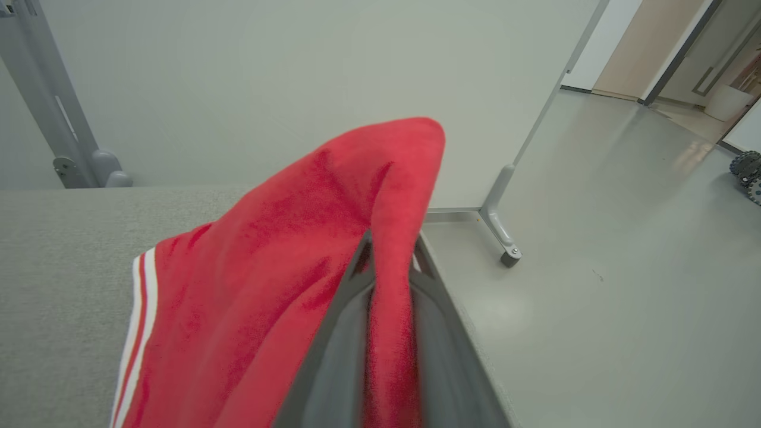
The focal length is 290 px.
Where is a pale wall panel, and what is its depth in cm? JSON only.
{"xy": [267, 71], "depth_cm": 53.2}
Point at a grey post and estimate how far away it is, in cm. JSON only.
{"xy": [60, 119], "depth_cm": 48.2}
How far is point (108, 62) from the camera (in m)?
0.456
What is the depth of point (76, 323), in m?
0.199
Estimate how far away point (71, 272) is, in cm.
22.8
